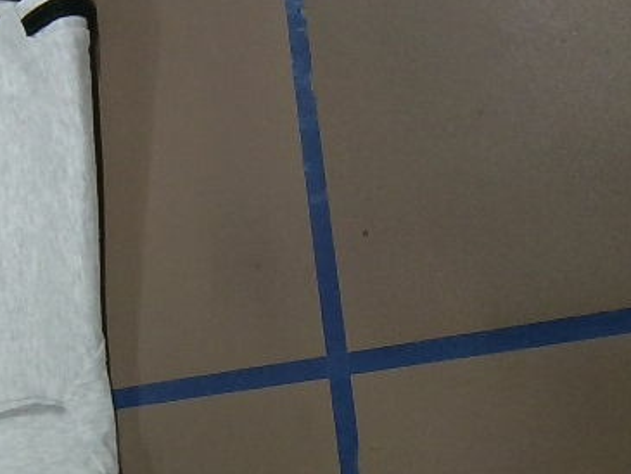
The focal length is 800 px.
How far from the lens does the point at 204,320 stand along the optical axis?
38.4 cm

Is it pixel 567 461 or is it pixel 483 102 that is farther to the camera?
pixel 483 102

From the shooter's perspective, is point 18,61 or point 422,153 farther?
point 18,61

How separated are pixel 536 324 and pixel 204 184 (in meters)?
0.173

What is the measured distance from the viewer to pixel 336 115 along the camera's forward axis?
382mm

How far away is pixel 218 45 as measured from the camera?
41.1 cm

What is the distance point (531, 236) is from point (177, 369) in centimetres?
17.7

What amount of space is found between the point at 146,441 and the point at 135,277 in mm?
81

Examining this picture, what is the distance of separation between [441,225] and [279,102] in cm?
10.3

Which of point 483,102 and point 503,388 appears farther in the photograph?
point 483,102

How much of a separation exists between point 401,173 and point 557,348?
0.337 ft

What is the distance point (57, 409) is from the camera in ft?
1.312

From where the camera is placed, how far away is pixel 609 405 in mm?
319

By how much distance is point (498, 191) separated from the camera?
350 millimetres

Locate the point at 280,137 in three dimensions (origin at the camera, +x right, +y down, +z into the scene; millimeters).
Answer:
(-17, -48, 389)

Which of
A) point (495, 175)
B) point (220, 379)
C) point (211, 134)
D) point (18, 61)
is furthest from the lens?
point (18, 61)

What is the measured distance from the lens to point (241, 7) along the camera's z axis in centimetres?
41.1

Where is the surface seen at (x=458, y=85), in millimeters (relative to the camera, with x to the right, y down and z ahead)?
(65, -68, 365)

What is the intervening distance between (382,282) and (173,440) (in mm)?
126

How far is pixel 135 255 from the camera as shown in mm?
405

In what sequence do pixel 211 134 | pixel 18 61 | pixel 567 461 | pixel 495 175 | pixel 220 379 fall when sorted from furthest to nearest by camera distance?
pixel 18 61, pixel 211 134, pixel 220 379, pixel 495 175, pixel 567 461

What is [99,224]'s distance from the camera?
0.420 meters

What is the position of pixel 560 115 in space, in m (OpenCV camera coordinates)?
(0.105, -0.052, 0.347)
